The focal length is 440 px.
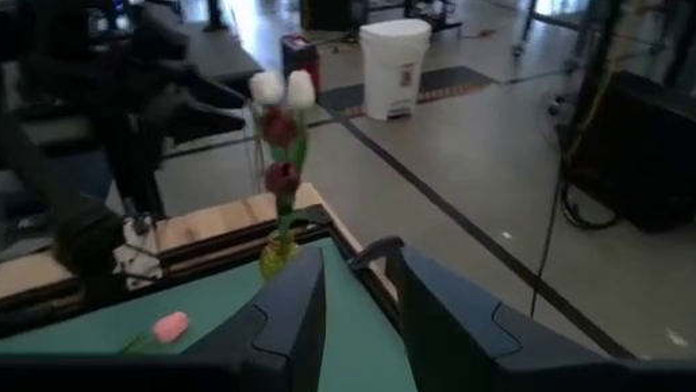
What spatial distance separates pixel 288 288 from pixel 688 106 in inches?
95.89

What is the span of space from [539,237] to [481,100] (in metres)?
1.619

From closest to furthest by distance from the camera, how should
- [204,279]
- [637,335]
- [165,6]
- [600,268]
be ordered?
[165,6]
[204,279]
[637,335]
[600,268]

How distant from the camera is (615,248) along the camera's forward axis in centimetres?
206.7

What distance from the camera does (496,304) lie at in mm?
74

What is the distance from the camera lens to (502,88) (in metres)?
3.642

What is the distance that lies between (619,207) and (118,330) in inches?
91.88

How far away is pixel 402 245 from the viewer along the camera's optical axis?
2.331 ft

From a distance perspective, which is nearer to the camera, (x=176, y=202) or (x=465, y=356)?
(x=465, y=356)

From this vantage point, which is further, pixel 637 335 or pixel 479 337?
pixel 637 335

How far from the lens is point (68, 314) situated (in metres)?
0.606

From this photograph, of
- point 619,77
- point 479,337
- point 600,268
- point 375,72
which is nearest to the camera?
point 479,337

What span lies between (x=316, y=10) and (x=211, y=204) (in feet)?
10.890

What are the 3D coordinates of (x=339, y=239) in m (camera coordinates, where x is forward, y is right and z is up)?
(0.746, -0.015, -0.074)

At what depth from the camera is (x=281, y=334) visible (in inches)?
2.47

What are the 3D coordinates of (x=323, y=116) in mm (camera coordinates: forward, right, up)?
(3187, -183, 578)

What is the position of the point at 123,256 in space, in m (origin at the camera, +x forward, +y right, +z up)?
(0.688, -0.365, -0.098)

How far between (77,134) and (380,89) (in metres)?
2.305

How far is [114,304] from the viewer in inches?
24.68

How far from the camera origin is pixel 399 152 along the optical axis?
109.39 inches

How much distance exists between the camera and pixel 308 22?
4.879 metres

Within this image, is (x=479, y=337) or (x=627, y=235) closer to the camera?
(x=479, y=337)

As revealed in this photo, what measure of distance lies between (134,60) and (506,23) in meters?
5.520
